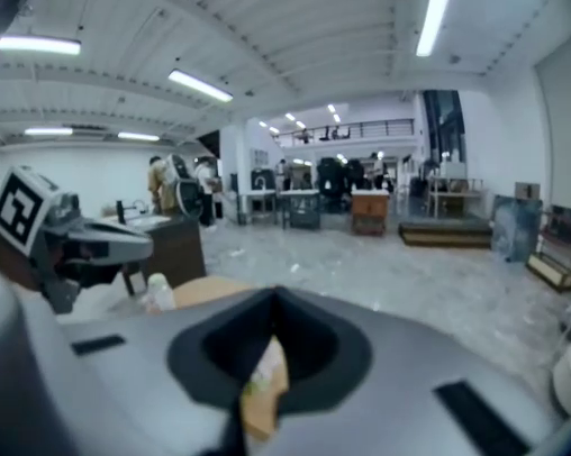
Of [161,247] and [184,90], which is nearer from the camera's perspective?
[161,247]

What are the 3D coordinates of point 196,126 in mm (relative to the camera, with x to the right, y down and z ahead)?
(-2771, -3113, 4229)

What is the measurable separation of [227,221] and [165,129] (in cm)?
337.2

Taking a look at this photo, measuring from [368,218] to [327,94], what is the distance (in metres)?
2.518

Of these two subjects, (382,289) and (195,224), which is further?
(382,289)

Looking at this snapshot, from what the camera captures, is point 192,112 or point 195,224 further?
point 192,112

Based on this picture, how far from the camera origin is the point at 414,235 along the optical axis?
7.928 feet

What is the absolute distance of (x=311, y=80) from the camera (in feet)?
8.038

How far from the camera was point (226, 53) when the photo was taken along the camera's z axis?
1.550 meters

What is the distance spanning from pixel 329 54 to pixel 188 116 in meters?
3.740

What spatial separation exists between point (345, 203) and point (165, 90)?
4.877 metres

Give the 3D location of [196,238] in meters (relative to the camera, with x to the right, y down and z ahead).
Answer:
(-0.661, 0.091, 1.161)

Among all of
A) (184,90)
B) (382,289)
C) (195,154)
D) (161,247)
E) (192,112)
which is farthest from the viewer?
(195,154)

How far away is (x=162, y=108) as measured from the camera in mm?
2734

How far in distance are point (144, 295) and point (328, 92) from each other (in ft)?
13.876

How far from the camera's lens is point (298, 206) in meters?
3.680

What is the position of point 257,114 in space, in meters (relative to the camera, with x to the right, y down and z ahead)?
(-0.631, -2.686, 3.400)

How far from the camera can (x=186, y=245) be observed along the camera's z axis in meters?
1.084

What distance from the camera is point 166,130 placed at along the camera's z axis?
3.733 metres

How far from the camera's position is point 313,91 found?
271.6 cm

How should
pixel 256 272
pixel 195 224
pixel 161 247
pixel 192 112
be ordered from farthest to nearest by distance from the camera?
1. pixel 192 112
2. pixel 256 272
3. pixel 195 224
4. pixel 161 247

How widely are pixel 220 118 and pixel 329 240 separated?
4.229 metres

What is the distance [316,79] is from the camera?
241.5 cm
